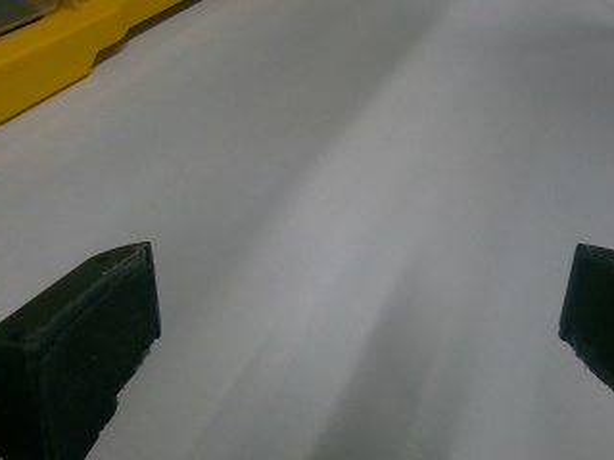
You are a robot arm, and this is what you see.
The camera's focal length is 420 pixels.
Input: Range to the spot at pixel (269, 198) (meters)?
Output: Somewhere near 0.181 meters.
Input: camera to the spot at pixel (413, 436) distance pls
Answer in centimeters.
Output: Estimated at 13.2 centimeters.
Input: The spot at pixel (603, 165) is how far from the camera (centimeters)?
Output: Its depth is about 22.5 centimeters.
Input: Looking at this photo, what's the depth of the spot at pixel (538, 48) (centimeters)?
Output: I'd say 29.3 centimeters.
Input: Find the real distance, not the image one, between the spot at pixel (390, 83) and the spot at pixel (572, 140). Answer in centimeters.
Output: Roughly 11.1 centimeters.
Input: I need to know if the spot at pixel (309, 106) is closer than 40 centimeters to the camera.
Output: yes
